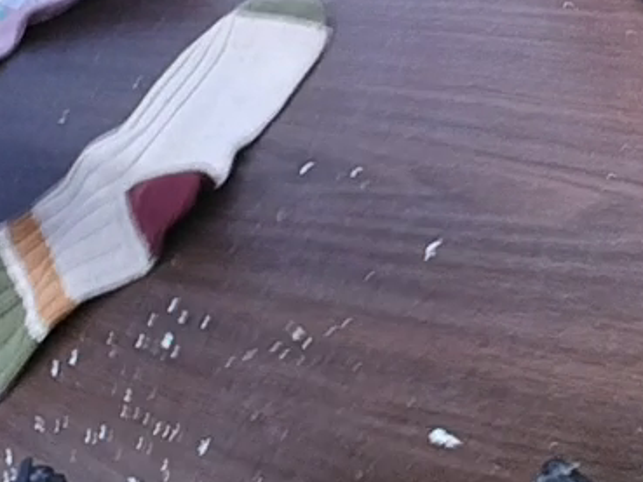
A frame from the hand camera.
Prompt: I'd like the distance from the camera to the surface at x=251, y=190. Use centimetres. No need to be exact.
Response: 24 centimetres.

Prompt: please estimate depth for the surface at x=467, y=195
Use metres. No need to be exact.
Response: 0.22 metres.

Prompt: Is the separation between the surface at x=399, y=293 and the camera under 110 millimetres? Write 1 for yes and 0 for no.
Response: 0

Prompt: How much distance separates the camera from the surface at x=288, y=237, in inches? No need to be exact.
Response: 9 inches.

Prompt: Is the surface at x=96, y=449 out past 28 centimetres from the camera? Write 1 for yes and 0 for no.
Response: 0

